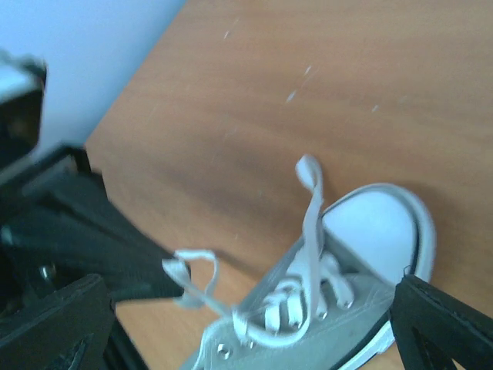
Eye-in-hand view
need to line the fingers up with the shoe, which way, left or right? Right
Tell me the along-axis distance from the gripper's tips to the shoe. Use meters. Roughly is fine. ~0.06 m
